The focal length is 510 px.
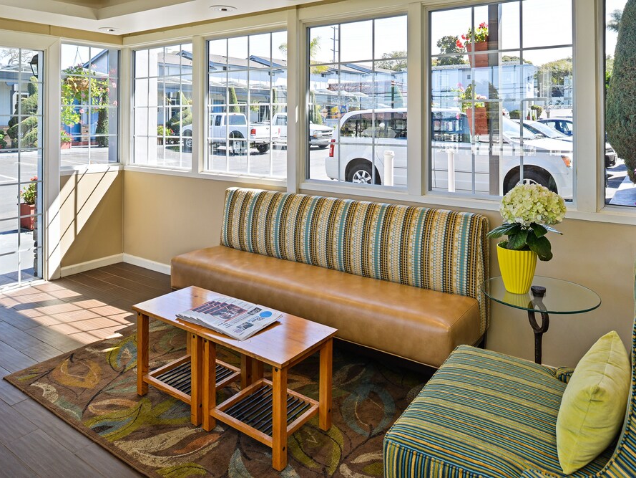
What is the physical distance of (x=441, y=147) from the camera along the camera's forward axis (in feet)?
10.9

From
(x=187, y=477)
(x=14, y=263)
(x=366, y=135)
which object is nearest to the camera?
(x=187, y=477)

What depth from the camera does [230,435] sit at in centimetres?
234

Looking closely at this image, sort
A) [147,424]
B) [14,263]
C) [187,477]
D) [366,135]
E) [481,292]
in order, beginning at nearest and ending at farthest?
1. [187,477]
2. [147,424]
3. [481,292]
4. [366,135]
5. [14,263]

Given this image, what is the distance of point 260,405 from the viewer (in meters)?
2.52

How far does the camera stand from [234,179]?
4357 mm

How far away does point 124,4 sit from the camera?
3950 millimetres

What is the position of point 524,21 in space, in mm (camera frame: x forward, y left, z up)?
(2931, -1188, 1249)

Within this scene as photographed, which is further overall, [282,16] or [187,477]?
[282,16]

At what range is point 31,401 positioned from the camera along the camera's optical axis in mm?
2605

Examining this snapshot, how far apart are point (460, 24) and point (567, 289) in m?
1.76

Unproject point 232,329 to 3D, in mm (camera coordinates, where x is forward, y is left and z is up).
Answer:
(2331, 388, -411)

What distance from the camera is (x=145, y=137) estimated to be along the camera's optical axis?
5.08m

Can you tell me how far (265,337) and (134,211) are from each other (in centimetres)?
336

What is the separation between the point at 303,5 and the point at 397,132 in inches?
46.9

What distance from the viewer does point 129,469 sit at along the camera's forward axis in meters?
2.10

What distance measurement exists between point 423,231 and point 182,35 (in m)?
2.92

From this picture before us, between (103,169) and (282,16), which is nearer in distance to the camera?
(282,16)

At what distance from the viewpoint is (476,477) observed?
1.41 meters

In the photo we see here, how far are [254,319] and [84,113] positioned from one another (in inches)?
134

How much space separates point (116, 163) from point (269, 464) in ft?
13.0

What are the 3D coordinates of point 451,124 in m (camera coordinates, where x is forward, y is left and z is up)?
(3.26, -0.85, 0.73)

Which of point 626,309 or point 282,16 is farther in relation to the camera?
point 282,16
